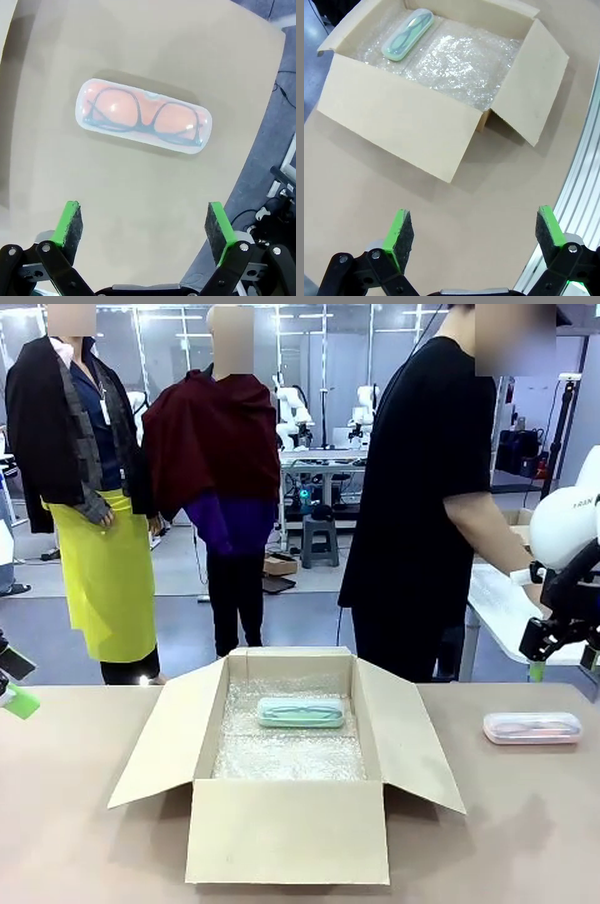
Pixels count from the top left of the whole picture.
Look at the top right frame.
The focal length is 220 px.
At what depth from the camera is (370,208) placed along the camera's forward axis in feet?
1.376

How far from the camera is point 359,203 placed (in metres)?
0.423

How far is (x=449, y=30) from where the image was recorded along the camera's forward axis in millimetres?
506

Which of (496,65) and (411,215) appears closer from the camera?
(411,215)

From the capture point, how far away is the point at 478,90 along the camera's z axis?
1.494ft

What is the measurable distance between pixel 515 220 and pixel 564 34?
0.497m

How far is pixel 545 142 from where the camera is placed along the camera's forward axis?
431 mm

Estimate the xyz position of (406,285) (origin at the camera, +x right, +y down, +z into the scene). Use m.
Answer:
(-0.020, 0.057, 0.080)

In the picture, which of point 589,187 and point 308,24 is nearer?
point 589,187

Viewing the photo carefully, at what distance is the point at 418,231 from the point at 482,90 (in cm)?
31.0

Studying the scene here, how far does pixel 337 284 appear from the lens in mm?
76

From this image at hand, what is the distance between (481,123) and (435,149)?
0.099 metres

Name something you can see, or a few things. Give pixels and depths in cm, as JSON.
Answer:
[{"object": "aluminium rail", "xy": [588, 155], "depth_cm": 56.0}]

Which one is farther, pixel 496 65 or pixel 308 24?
pixel 308 24

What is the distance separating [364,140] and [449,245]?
278 millimetres

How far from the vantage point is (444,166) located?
36.8 cm

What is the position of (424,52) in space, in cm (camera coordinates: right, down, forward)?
(-6.7, -22.5, 49.2)

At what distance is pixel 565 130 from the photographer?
43.5 centimetres
